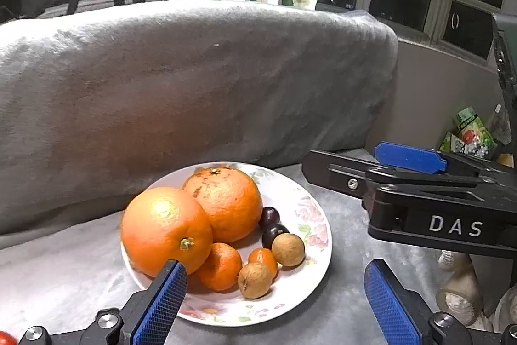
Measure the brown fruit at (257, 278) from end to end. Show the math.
Physical size ≈ 2.6 cm
Opposite edges: (238, 288), (270, 272)
Size in pixels = √((270 − 238)² + (288 − 272)²) = 36 px
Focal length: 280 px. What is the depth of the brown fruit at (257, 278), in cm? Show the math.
Distance from the camera = focal length × physical size / size in pixels = 280 × 2.6 / 36 = 20.2 cm
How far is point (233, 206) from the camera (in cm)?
22.2
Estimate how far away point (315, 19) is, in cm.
26.6
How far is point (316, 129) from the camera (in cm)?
35.3
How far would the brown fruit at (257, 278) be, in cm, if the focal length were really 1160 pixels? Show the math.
Distance from the camera = focal length × physical size / size in pixels = 1160 × 2.6 / 36 = 83.8 cm
